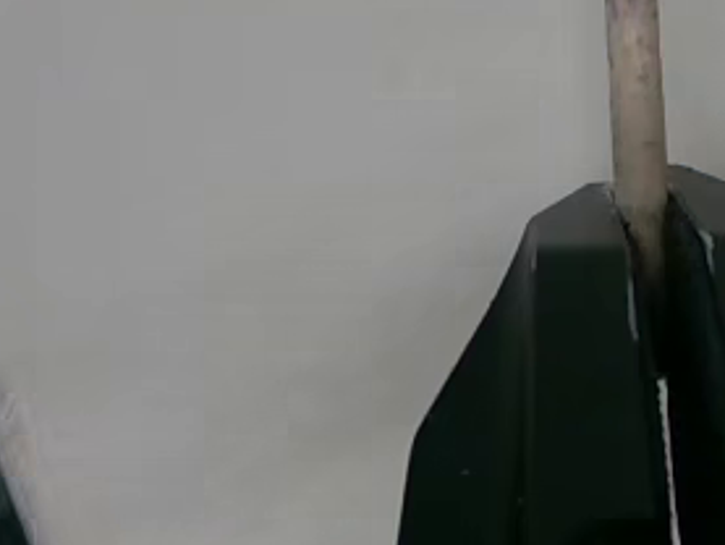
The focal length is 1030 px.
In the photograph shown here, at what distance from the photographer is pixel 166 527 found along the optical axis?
13.0 cm

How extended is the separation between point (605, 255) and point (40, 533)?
0.086 metres

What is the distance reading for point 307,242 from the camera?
5.08 inches

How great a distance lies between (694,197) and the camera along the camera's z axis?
0.082 meters

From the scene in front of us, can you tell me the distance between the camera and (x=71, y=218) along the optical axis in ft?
0.444

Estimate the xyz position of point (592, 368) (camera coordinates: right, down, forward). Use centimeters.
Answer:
(1.5, 0.6, 6.6)

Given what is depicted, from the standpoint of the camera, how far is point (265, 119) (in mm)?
131

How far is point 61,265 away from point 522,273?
7.6 centimetres

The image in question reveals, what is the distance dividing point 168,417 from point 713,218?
7.6cm

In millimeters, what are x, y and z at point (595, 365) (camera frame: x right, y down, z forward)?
(15, 6, 67)

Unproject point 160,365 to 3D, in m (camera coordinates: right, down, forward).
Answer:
(-0.024, 0.011, 0.132)

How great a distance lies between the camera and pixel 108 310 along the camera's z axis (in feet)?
0.438

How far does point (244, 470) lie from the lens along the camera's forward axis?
0.129 metres

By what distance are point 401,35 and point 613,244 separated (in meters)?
0.062

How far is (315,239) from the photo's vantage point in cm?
12.9

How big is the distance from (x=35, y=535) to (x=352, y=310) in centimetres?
4.5

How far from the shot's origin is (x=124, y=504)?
0.431 feet
